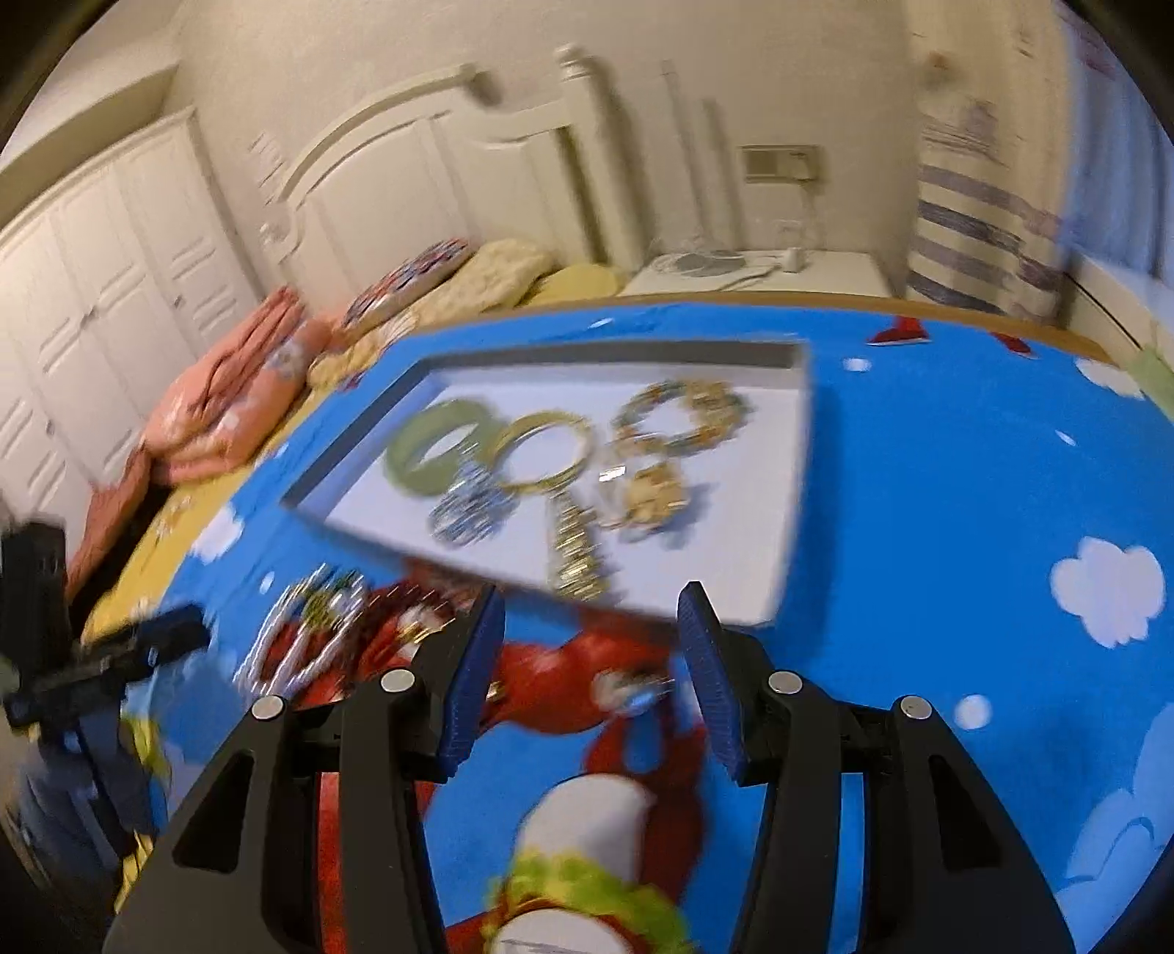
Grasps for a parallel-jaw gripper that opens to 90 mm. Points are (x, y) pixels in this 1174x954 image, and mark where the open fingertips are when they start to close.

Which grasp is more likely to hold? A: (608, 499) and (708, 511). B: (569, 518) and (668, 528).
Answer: A

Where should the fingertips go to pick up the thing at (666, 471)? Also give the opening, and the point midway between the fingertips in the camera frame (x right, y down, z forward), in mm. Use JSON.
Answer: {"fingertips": [[620, 457], [705, 560]], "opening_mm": 77, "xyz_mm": [30, 8, 200]}

